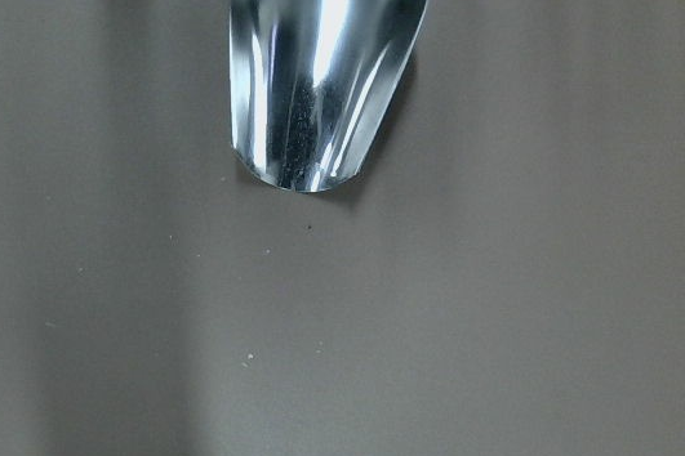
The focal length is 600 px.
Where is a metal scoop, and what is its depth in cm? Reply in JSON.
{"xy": [316, 63], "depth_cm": 30.4}
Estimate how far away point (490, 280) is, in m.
0.336
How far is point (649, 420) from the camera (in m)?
0.340
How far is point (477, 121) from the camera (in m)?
0.331
